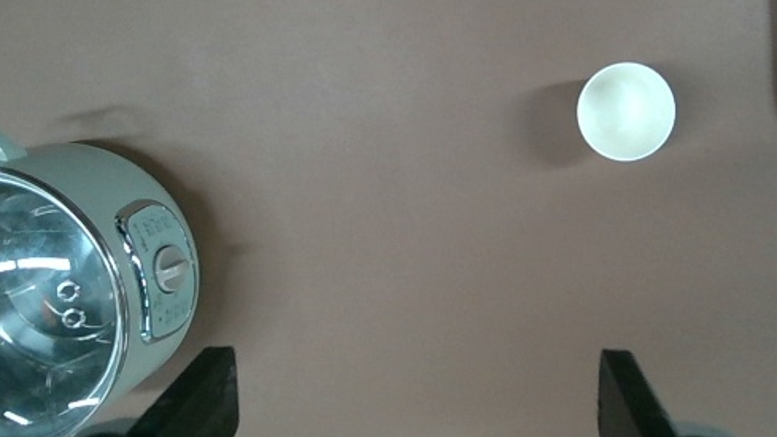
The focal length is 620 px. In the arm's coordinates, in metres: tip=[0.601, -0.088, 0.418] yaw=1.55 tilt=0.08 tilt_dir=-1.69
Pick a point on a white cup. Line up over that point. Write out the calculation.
White cup: pixel (626, 104)
Spot straight below the gripper: (480, 179)
Error right in the image ≈ 0.136 m
Error up in the image ≈ 0.069 m
Image right, in the arm's axes = (cos(yaw), sin(yaw)) = (cos(1.55), sin(1.55)) = (0.021, 1.000)
Image up, in the arm's axes = (-sin(yaw), cos(yaw)) = (-1.000, 0.021)
Move = error right × image right + error up × image up = 0.136 × (0.021, 1.000) + 0.069 × (-1.000, 0.021) = (-0.066, 0.137) m
Goal = tip + move = (0.601, -0.088) + (-0.066, 0.137) = (0.535, 0.049) m
Distance to move = √((-0.066)² + 0.137²) = 0.152 m
Already lined up (within 0.02 m)? 0.152 ≥ 0.02, so no
